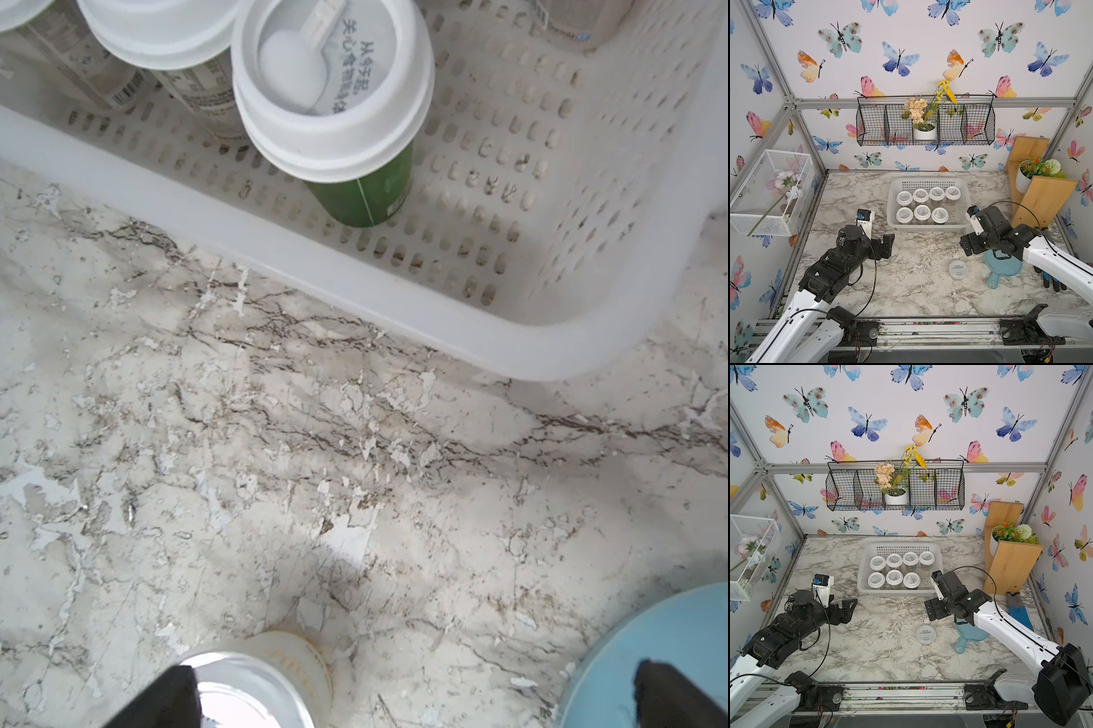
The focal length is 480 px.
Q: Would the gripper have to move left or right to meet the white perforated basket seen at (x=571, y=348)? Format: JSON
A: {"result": "right"}
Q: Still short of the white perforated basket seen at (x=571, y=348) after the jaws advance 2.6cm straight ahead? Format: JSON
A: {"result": true}
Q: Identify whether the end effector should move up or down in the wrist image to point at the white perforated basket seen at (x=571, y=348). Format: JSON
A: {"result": "up"}
